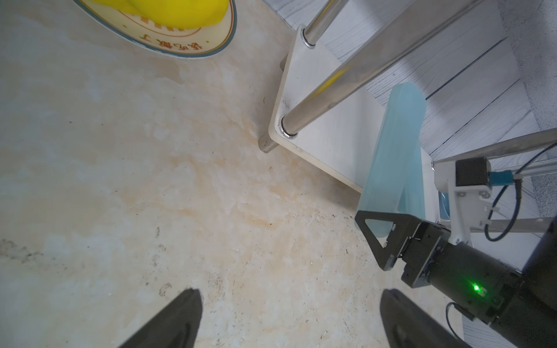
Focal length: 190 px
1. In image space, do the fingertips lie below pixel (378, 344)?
No.
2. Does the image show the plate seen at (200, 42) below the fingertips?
No.
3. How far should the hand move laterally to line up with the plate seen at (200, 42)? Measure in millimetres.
112 millimetres to the left, roughly.
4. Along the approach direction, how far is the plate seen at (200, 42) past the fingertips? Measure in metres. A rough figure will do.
Looks like 0.24 metres.
